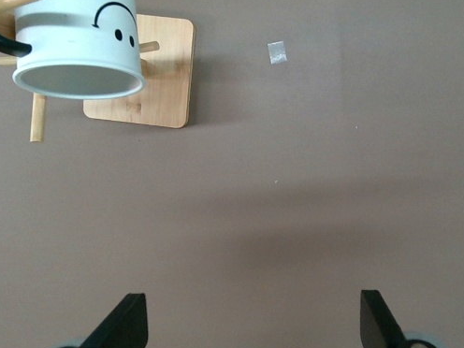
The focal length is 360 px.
<question>the move, not forward, that aims the claw at the small pale scrap located at (277, 50)?
(A) 0.7 centimetres to the right / 19.5 centimetres up (B) 0.7 centimetres to the right / 19.5 centimetres down</question>
<answer>(A) 0.7 centimetres to the right / 19.5 centimetres up</answer>
<question>How far must the arm move sideways so the gripper is aligned with the cup located at (75, 46)?
(A) 13.7 centimetres to the right (B) 13.7 centimetres to the left</question>
<answer>(B) 13.7 centimetres to the left</answer>
<question>Forward distance along the gripper's pointing direction, fingertips to the small pale scrap located at (277, 50)?
(A) 13.2 centimetres (B) 22.7 centimetres (C) 39.1 centimetres (D) 67.2 centimetres</question>
<answer>(C) 39.1 centimetres</answer>
<question>how about the cup located at (75, 46), up or down from the tool axis in the gripper cam?
(A) up (B) down</question>
<answer>(A) up</answer>
